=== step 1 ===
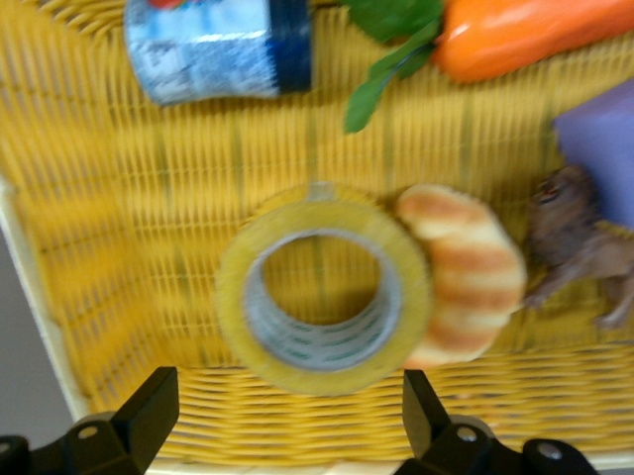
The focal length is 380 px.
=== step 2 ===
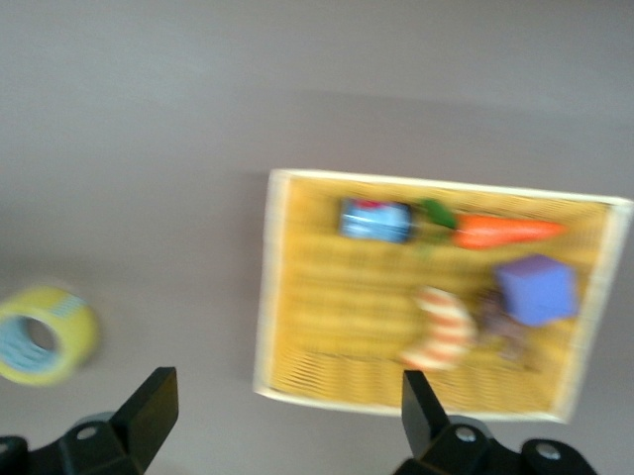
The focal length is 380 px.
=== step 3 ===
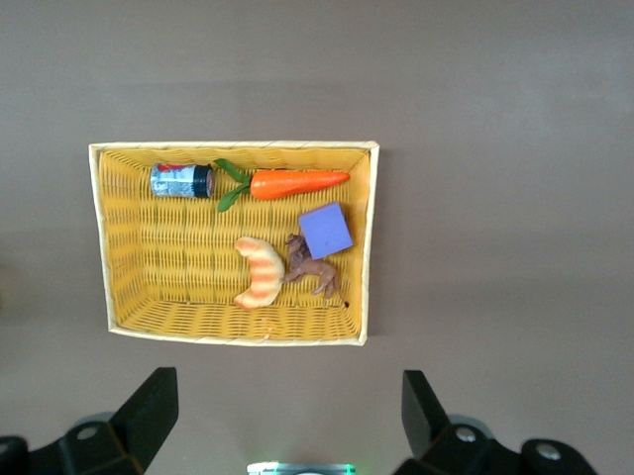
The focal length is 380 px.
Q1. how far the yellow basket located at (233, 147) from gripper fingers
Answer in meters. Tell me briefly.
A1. About 0.394 metres.

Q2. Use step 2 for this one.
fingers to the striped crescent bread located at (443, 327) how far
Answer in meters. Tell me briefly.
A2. Close to 0.357 metres.

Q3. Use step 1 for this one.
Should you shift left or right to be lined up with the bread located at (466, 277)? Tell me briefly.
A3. Right!

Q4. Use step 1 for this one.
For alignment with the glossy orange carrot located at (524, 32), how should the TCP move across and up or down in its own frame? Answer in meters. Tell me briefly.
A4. That's 0.102 metres to the right and 0.150 metres up.

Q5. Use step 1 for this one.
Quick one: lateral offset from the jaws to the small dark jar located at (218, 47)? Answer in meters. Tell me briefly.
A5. Just about 0.033 metres to the left.

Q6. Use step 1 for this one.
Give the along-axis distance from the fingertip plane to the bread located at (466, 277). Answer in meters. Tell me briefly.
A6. Around 0.045 metres forward.

